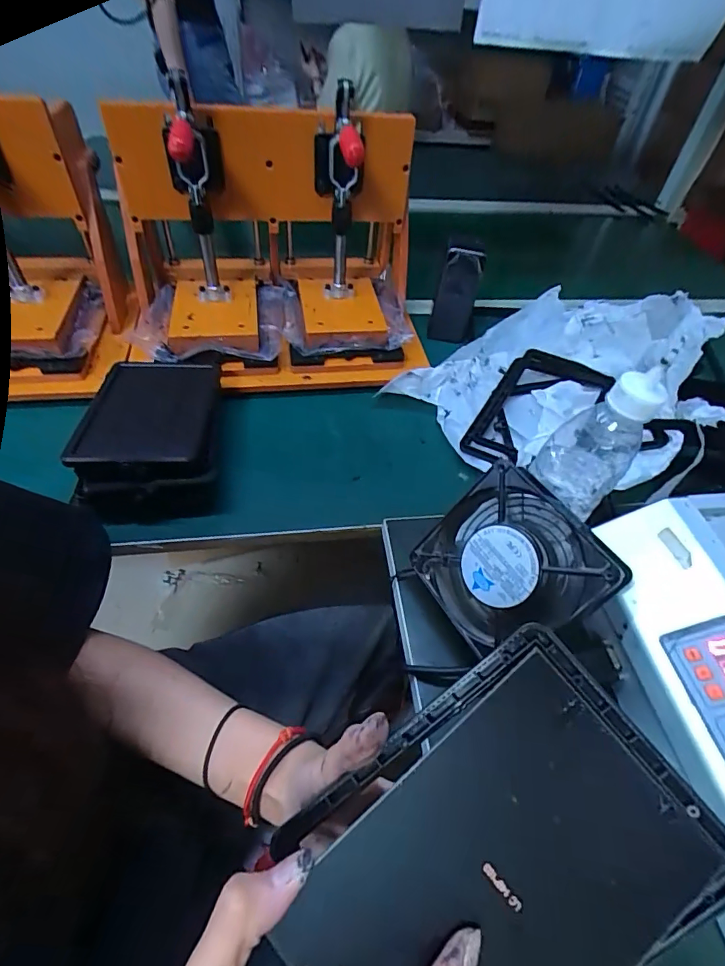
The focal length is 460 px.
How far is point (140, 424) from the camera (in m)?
0.452
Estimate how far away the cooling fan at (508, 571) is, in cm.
36.0
